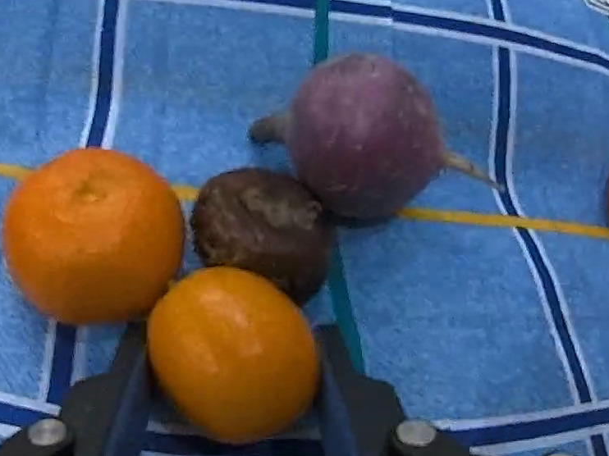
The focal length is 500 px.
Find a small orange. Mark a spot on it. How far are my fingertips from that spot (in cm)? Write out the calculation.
Where the fingertips would meet: pixel (232, 343), depth ~ 13.1 cm
Small orange: pixel (235, 356), depth ~ 9.7 cm
Forward = object depth - fingertip depth = 9.7 - 13.1 = -3.4 cm
Right of the fingertips ~ 0.1 cm
Down from the fingertips ~ -0.6 cm
Total distance = sqrt(forward**2 + right**2 + down**2) = sqrt((-3.4)**2 + 0.1**2 + (-0.6)**2) = 3.5 cm
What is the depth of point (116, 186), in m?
0.117
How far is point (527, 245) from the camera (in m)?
0.163
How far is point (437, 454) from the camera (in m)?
0.071
